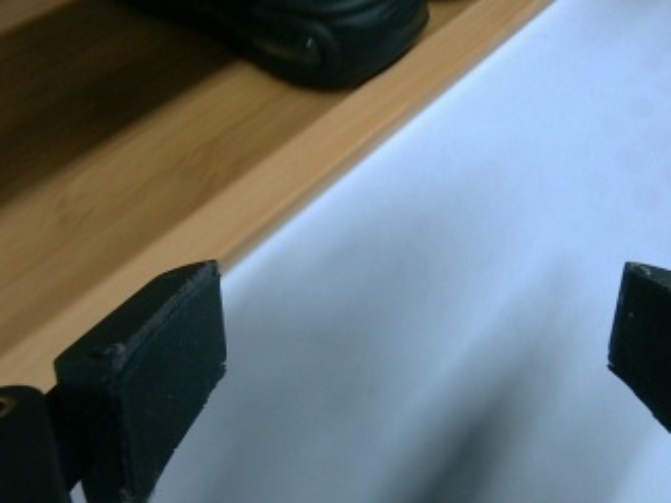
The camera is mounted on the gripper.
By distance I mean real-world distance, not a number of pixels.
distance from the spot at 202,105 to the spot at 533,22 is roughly 15.1 centimetres
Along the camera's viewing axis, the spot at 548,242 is 14.6 centimetres out.
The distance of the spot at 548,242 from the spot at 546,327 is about 3.1 centimetres.
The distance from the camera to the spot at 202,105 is 18.3 centimetres.
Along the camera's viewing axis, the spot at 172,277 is 8.7 centimetres out.
